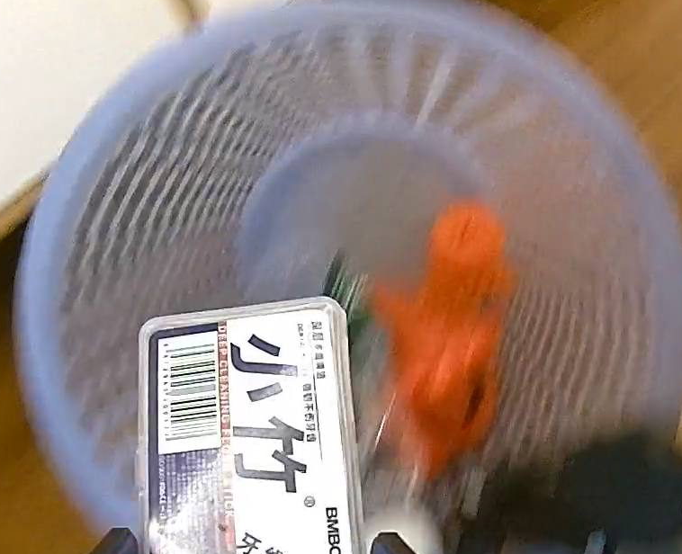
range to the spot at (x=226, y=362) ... 15.4 cm
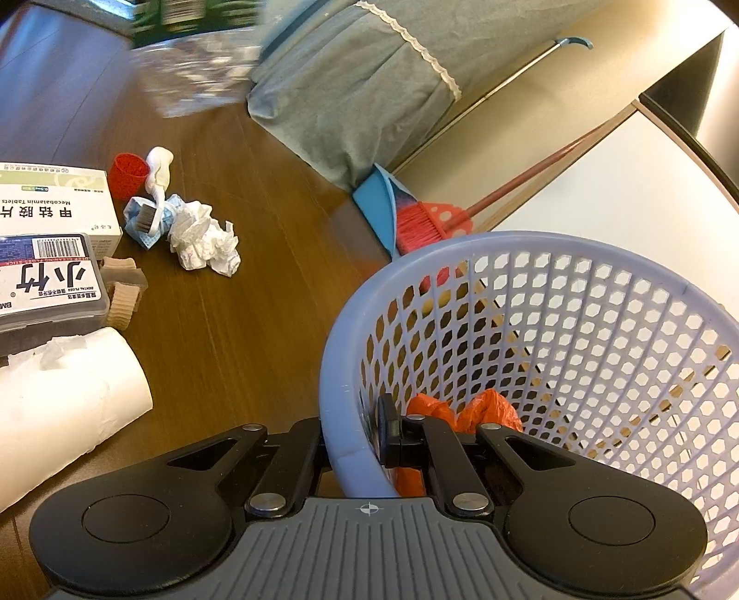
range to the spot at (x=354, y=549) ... 4.5 cm
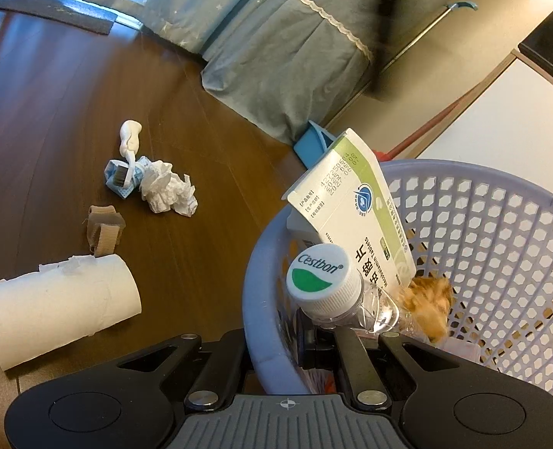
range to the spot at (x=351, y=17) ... 60.5 cm
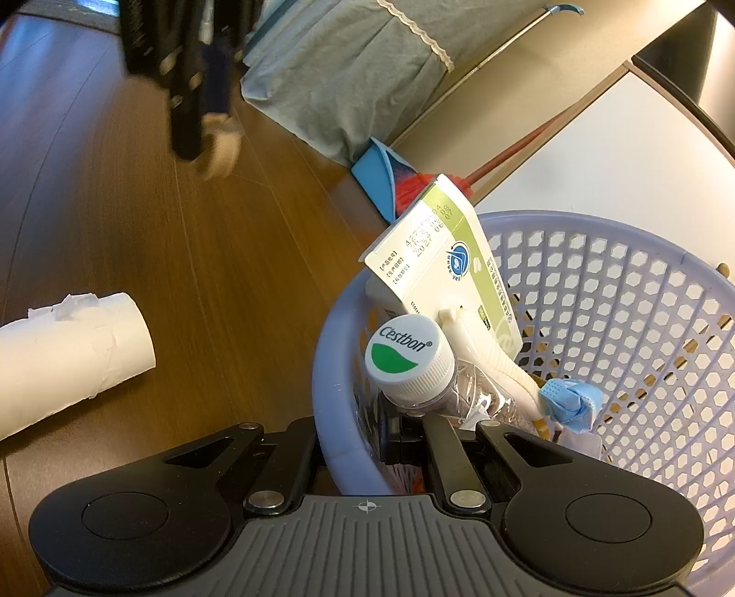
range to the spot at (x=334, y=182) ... 62.2 cm
